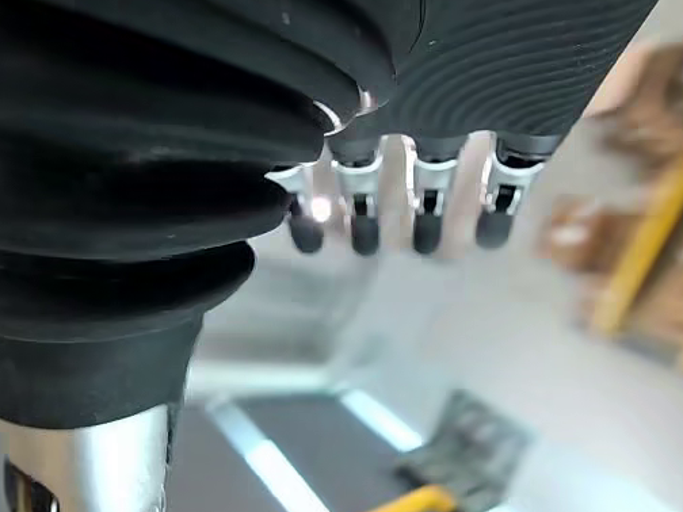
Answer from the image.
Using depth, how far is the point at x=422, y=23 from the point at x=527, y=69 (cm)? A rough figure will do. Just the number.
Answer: 3
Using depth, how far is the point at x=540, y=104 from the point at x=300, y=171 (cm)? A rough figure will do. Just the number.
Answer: 9
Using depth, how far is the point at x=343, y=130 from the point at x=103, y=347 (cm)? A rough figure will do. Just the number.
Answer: 9
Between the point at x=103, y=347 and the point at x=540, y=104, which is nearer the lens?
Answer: point at x=103, y=347
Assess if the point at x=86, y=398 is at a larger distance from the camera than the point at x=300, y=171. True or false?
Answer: False.
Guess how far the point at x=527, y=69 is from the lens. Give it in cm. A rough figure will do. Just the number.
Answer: 8
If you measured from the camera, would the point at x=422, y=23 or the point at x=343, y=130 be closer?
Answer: point at x=422, y=23
